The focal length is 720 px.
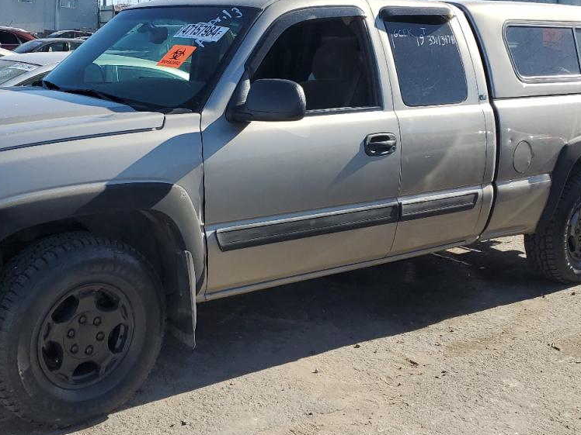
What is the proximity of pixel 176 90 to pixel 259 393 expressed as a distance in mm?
1561

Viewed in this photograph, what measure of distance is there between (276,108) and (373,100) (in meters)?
0.91

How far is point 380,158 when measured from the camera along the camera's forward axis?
3.97 meters

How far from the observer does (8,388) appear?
9.40 feet

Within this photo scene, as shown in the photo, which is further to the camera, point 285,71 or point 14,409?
point 285,71

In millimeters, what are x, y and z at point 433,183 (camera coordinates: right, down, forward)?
(820, -200, 4282)

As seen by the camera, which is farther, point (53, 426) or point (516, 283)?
point (516, 283)

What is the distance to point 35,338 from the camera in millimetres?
2915

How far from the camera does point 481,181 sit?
14.9ft

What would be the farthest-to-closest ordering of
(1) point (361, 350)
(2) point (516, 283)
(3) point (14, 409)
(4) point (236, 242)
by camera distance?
(2) point (516, 283) > (1) point (361, 350) > (4) point (236, 242) > (3) point (14, 409)

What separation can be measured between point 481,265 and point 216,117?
10.9ft

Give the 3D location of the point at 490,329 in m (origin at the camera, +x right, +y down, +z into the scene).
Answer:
(1.23, 0.69, 4.66)

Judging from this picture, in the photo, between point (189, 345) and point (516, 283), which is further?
point (516, 283)

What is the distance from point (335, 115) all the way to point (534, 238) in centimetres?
221

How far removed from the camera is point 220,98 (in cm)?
340

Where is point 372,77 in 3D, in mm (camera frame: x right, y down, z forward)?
(448, -778, 4045)

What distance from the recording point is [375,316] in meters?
4.73

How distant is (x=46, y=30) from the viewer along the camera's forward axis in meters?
40.0

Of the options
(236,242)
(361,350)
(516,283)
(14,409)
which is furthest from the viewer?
(516,283)

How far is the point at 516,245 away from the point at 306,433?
391 cm

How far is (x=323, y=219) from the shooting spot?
149 inches

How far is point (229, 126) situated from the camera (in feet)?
11.1

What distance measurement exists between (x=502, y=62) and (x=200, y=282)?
2535 mm
